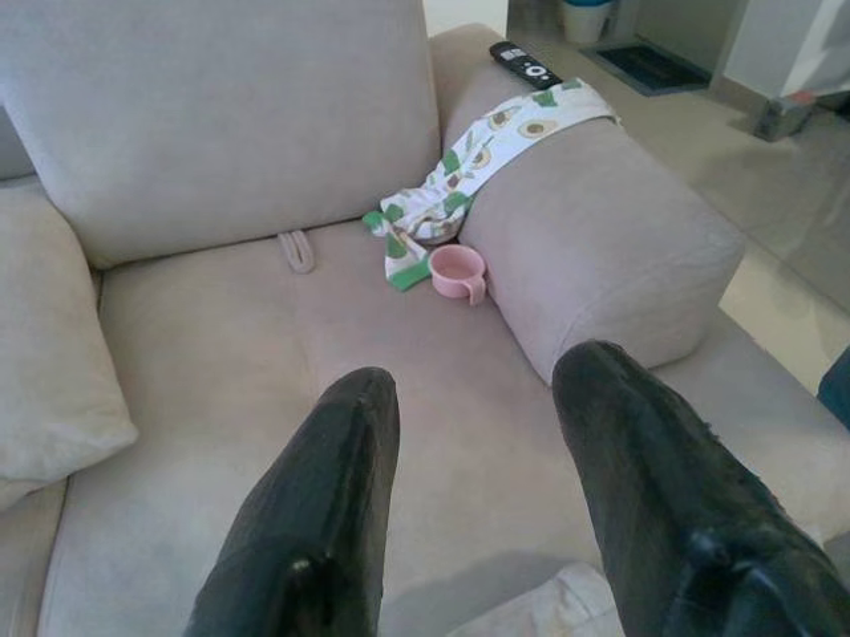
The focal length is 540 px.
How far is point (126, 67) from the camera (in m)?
0.703
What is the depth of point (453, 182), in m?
0.793
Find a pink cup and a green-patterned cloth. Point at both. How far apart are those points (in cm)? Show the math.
Pink cup: at (458, 268), depth ~ 75.0 cm
Green-patterned cloth: at (423, 215), depth ~ 81.8 cm
Gap in the image plane ~ 10.0 cm
Depth gap = 81.8 - 75.0 = 6.8 cm
Distance = sqrt(gap in the image plane**2 + depth gap**2) = sqrt(10.0**2 + 6.8**2) = 12.1 cm
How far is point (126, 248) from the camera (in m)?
0.814
